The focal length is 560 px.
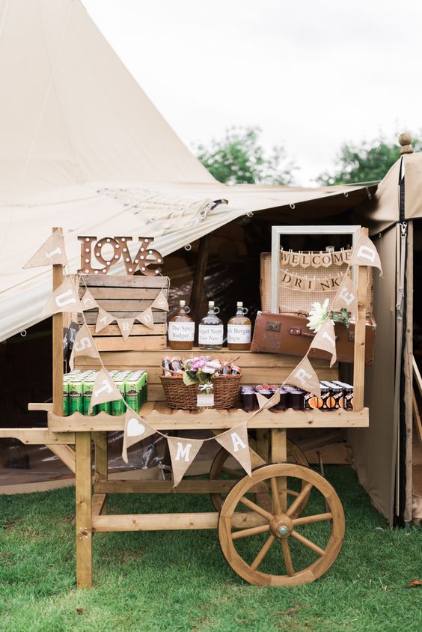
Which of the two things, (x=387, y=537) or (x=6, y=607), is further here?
(x=387, y=537)

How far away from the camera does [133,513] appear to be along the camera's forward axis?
12.1 ft

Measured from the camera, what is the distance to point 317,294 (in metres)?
3.17

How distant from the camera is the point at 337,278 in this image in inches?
124

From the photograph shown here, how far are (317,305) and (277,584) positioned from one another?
1.30m

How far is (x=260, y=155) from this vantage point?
2527 cm

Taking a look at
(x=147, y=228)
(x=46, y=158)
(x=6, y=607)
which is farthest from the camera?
(x=46, y=158)

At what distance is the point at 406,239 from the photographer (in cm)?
321

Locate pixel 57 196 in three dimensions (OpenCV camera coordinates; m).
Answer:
(-1.33, -1.03, 4.87)

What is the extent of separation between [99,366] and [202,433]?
6.85 feet

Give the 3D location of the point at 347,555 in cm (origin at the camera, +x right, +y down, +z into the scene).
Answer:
(73, 128, 302)

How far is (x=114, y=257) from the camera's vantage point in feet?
9.71

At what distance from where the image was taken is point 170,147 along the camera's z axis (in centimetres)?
622

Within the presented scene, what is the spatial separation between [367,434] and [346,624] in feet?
5.94

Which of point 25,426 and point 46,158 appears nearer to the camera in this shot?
point 25,426

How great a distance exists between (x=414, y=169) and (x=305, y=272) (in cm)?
83

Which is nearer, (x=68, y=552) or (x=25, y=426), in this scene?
(x=68, y=552)

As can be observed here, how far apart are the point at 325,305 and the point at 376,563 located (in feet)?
4.59

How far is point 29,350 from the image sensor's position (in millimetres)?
4406

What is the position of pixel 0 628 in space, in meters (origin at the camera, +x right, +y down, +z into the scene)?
(-0.86, 1.28, 2.31)

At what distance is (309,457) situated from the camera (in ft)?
16.0

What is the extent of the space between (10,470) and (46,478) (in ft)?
0.91

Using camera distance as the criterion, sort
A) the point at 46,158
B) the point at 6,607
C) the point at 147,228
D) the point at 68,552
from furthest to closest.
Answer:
the point at 46,158
the point at 147,228
the point at 68,552
the point at 6,607
